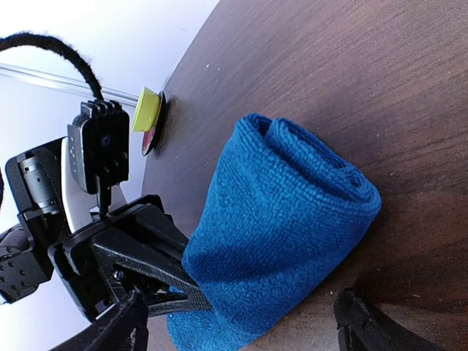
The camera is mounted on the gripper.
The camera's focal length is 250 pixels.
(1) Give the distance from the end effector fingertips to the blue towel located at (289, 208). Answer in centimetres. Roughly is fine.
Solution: 5
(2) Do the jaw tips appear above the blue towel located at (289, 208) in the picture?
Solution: no
